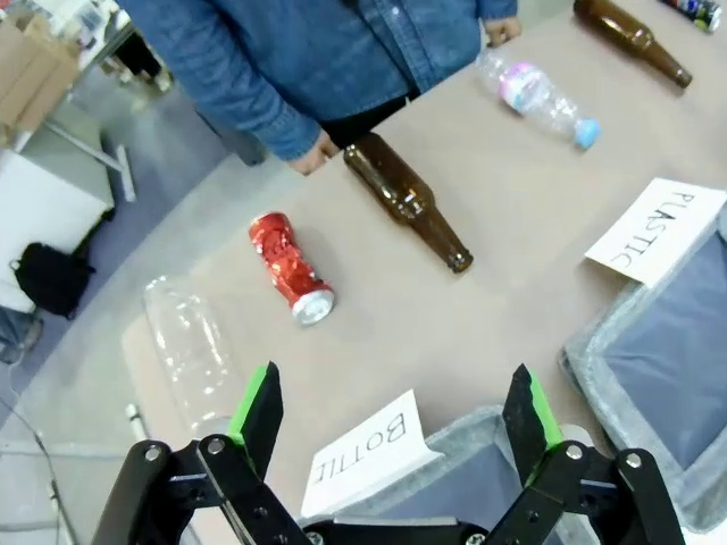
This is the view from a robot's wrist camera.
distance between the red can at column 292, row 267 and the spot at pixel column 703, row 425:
47 cm.
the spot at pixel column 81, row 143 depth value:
213 cm.
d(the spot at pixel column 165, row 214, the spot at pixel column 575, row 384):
217 cm.
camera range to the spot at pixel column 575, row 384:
35 cm.
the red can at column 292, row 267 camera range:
44 cm.
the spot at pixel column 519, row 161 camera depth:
44 cm.
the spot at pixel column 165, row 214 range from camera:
204 cm.
